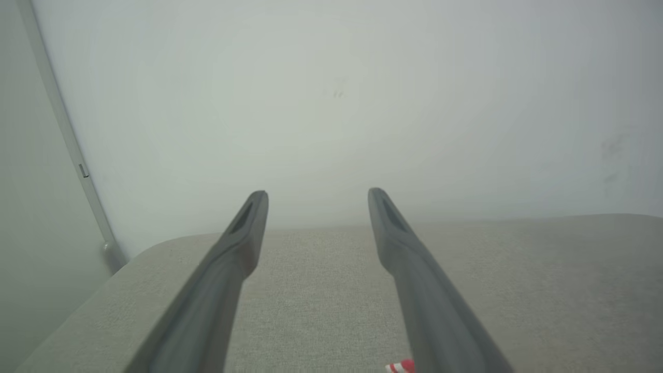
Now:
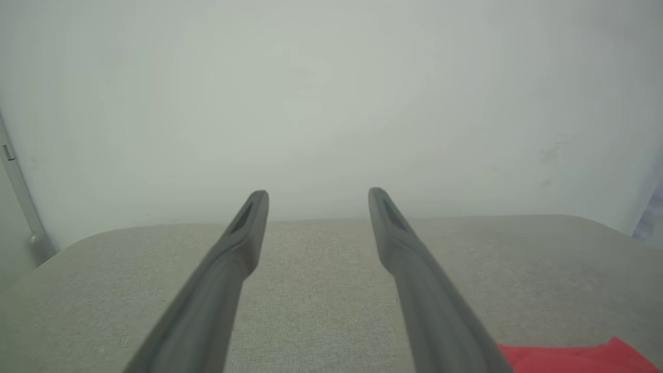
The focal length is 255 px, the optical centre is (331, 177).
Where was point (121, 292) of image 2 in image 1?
hidden
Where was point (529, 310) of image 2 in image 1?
[602, 321]
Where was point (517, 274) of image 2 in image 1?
[586, 282]
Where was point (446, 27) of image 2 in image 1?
[490, 20]
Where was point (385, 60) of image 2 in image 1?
[426, 60]
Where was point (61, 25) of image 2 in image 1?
[123, 54]
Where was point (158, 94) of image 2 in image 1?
[209, 111]
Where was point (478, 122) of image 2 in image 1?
[531, 116]
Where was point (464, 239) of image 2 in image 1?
[523, 244]
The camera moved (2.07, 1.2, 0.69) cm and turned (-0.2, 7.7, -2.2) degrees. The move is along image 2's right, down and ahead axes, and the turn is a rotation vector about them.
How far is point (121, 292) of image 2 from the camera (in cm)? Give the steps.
Match in image 1: hidden, so can't triangulate
Depth by eye ≈ 30.1 cm
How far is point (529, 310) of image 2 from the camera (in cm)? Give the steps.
Match in image 1: (602, 321)
Lens distortion: too large to triangulate
Depth by eye ≈ 29.5 cm
